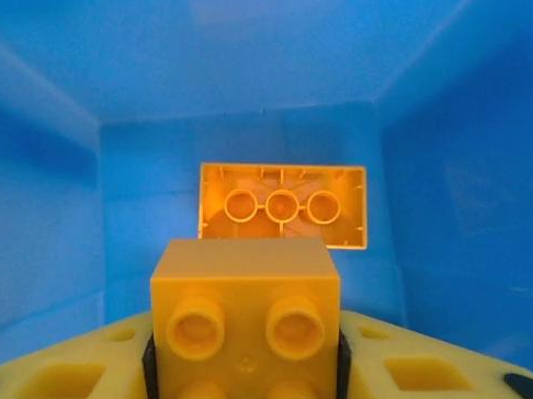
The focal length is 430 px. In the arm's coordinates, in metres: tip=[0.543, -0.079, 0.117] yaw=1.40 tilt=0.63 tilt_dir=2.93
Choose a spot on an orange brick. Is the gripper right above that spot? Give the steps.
Orange brick: at (246, 338)
Spot straight below the gripper: (248, 333)
Gap right in the image ≈ -0.001 m
Gap up in the image ≈ 0.003 m
Image right, in the arm's axes = (cos(yaw), sin(yaw)) = (cos(1.40), sin(1.40)) = (0.170, 0.985)
Image up, in the arm's axes = (-sin(yaw), cos(yaw)) = (-0.985, 0.170)
Move = gap right × image right + gap up × image up = -0.001 × (0.170, 0.985) + 0.003 × (-0.985, 0.170) = (-0.003, 0.000) m
Target = tip + move = (0.543, -0.079) + (-0.003, 0.000) = (0.540, -0.079) m
Distance to move = √((-0.003)² + 0.000²) = 0.003 m
Lined up (within 0.02 m)? 0.003 < 0.02, so yes
